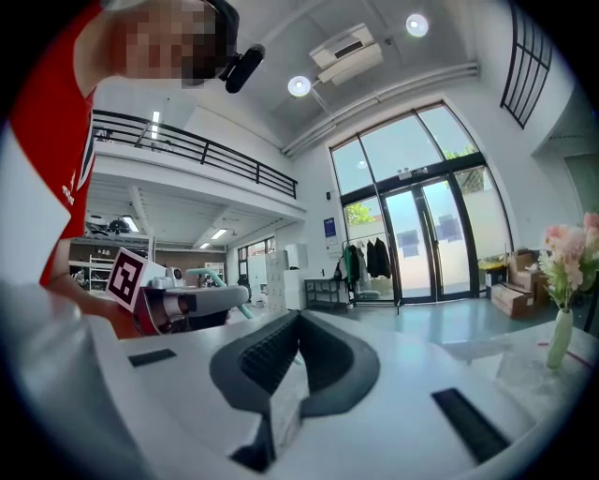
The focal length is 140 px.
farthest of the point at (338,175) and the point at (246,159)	The point at (338,175).
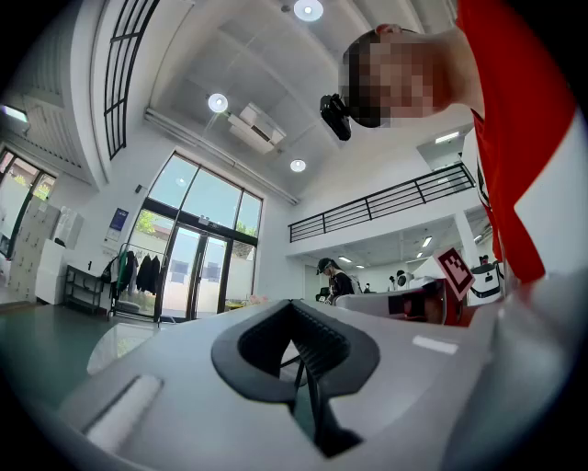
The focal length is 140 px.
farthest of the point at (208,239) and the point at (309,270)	The point at (309,270).
